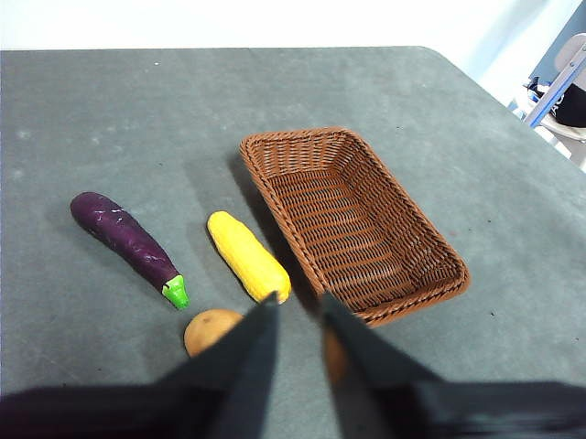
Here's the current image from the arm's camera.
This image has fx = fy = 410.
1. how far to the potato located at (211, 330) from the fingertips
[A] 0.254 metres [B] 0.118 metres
A
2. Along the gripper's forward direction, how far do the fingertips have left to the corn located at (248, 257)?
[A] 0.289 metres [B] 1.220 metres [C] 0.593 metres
A
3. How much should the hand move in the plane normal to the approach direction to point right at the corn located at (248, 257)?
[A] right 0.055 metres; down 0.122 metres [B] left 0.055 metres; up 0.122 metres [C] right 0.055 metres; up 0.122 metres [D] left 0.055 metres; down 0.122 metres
D
